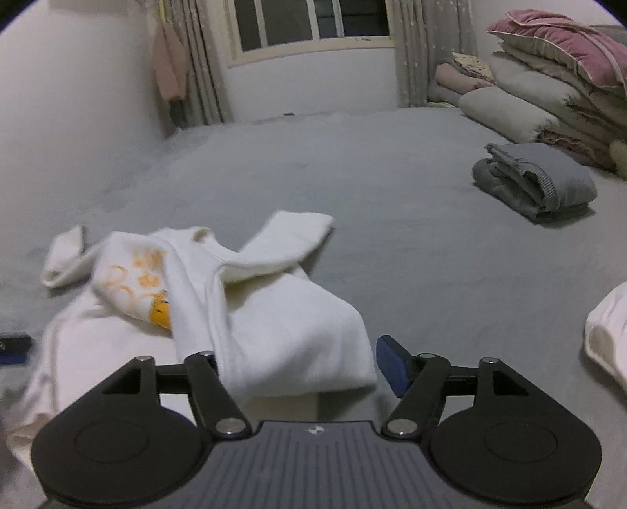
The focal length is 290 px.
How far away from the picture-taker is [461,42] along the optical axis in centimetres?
165.3

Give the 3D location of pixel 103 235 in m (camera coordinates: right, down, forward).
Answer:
(-0.426, -0.065, 0.468)

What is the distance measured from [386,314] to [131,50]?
2.575 metres

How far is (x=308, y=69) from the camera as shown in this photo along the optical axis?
6.426 feet

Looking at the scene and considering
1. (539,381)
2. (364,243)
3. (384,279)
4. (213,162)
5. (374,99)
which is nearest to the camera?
(539,381)

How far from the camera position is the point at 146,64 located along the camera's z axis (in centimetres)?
166.4

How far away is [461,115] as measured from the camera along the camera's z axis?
3.434 feet

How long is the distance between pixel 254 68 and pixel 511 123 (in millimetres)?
2079

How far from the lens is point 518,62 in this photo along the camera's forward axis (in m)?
0.666

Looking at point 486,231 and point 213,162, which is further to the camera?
point 213,162

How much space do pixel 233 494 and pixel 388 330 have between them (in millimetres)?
206

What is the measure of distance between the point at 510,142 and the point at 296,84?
190.3 centimetres

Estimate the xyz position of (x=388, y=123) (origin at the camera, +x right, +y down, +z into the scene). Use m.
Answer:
(0.248, -0.488, 0.882)

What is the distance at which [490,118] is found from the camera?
783 millimetres

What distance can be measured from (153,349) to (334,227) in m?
0.255

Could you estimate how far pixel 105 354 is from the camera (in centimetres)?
22.7

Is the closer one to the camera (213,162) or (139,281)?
(139,281)

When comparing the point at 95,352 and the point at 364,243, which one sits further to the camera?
the point at 364,243

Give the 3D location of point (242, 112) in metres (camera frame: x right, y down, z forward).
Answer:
(-0.618, -1.314, 2.166)

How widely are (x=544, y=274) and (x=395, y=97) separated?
2.350 metres

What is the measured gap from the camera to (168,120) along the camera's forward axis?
2.031 m

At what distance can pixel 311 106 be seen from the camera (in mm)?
2147

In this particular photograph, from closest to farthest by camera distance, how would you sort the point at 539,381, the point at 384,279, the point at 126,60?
the point at 539,381, the point at 384,279, the point at 126,60
